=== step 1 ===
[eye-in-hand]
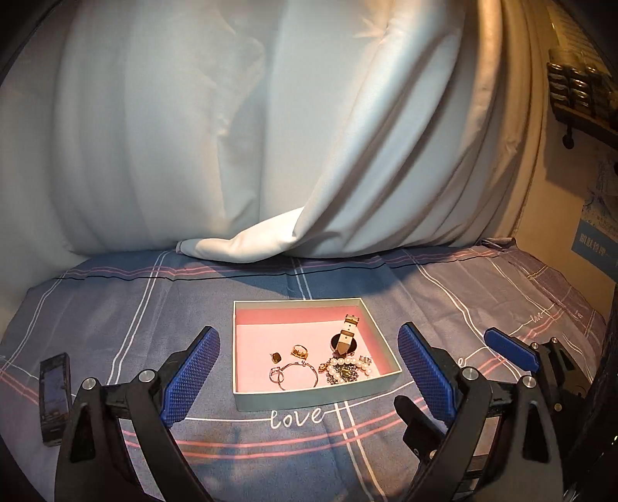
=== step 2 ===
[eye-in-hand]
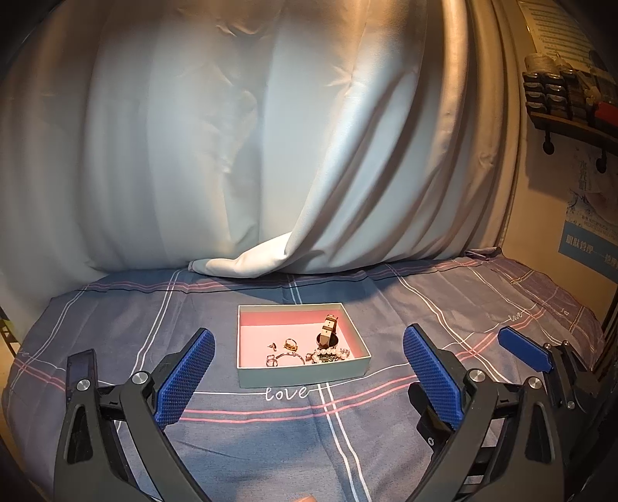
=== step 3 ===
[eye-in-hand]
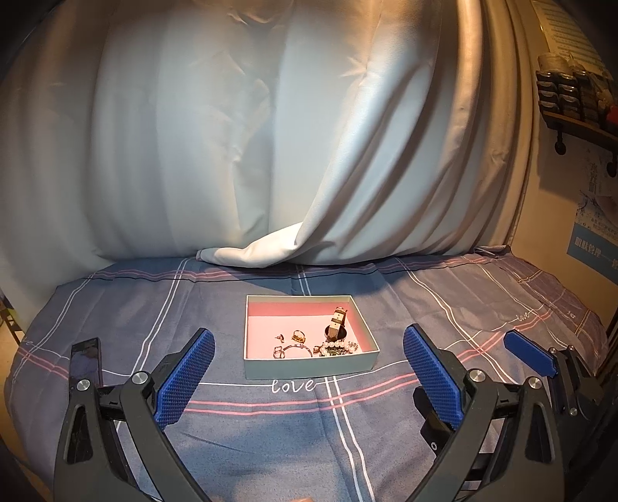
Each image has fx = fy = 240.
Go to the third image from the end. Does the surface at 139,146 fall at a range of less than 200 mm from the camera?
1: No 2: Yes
1
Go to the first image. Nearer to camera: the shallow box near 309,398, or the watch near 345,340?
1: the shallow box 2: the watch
1
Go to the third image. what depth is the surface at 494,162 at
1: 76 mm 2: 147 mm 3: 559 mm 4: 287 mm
3
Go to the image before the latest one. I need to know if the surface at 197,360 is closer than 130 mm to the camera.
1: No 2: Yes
2
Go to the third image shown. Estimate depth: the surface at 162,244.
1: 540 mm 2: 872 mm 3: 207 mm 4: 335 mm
1
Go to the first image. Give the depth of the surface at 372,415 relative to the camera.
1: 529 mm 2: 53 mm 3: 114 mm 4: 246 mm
4
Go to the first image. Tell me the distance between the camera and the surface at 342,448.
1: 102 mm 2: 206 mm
2
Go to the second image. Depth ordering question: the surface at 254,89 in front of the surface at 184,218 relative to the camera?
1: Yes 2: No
1
